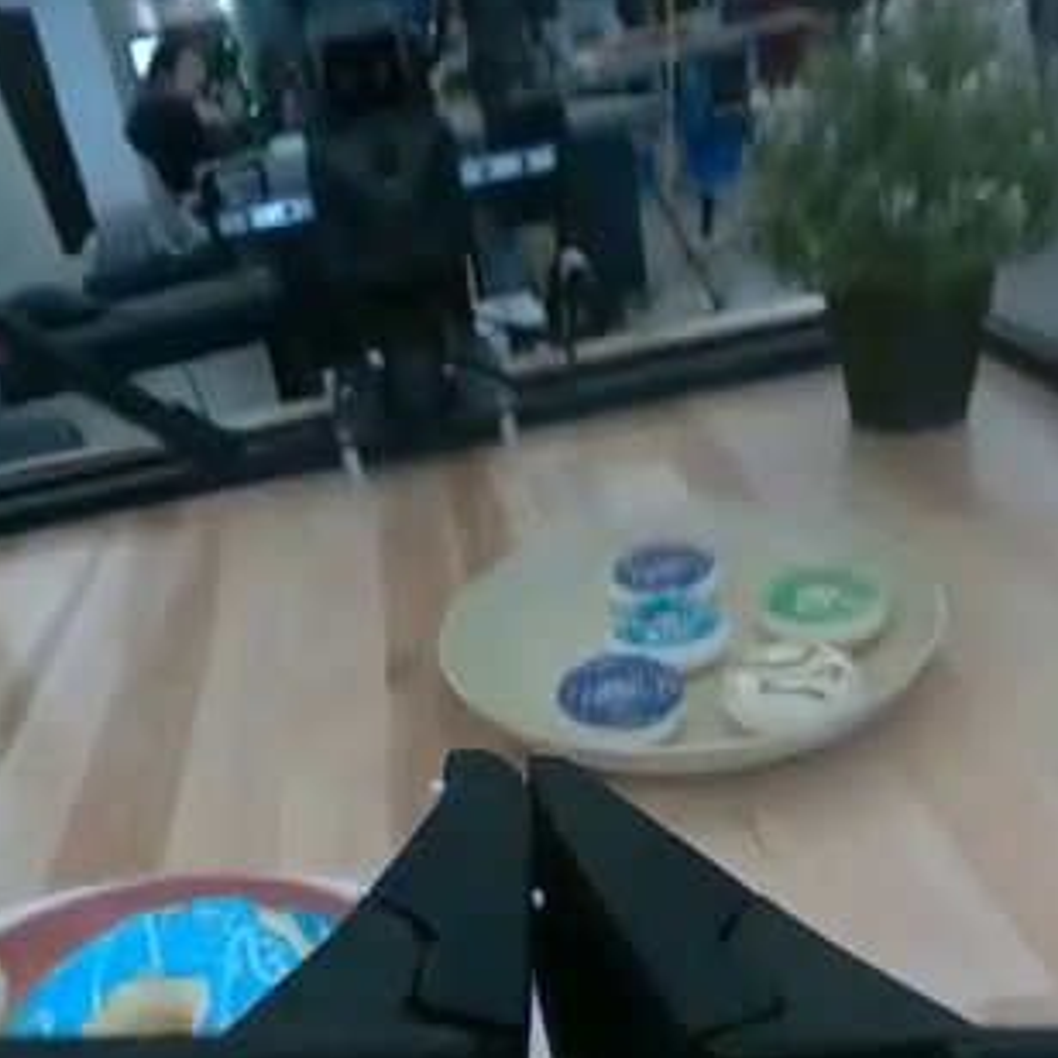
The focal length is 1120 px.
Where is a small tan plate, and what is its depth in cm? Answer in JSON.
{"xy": [530, 613], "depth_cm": 50.8}
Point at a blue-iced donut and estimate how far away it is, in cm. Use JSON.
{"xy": [180, 970], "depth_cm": 26.2}
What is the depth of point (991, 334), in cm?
70.6
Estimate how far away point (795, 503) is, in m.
0.578
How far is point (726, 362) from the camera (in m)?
0.764
